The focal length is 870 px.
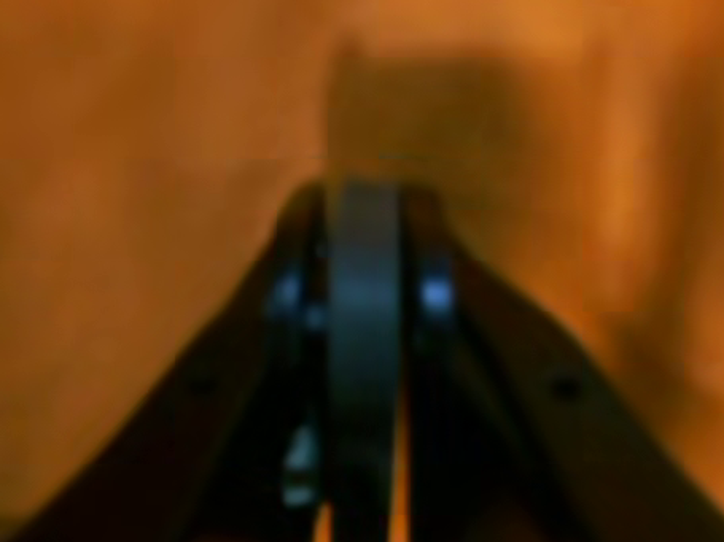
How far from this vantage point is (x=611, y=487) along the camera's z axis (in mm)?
70

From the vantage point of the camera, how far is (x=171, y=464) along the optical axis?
73 millimetres

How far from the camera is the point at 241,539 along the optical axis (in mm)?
82

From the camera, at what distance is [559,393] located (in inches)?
3.26

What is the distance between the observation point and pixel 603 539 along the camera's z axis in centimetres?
6.4

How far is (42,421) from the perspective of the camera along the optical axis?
0.156 m

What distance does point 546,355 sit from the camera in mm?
87

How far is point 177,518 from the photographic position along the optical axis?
67 mm

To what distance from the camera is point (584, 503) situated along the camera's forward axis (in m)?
0.068
